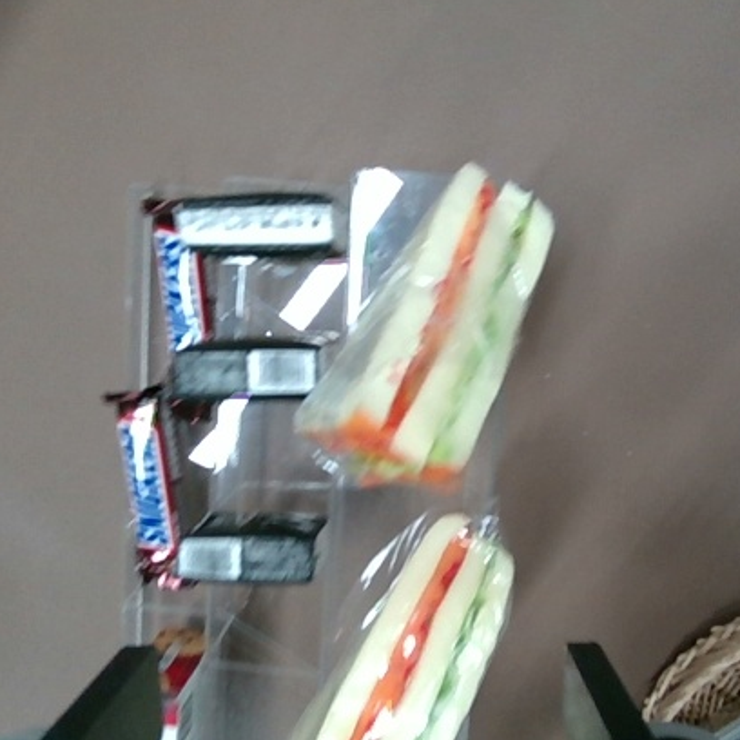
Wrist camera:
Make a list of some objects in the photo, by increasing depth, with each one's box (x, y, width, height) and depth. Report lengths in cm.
1. wrapped sandwich: [296, 163, 257, 319], 23.3 cm
2. black chocolate bar: [172, 192, 167, 64], 33.3 cm
3. black chocolate bar: [169, 339, 150, 64], 34.6 cm
4. black chocolate bar: [178, 513, 147, 71], 36.0 cm
5. blue red candy bar: [152, 225, 62, 127], 43.4 cm
6. blue red candy bar: [107, 388, 74, 198], 45.0 cm

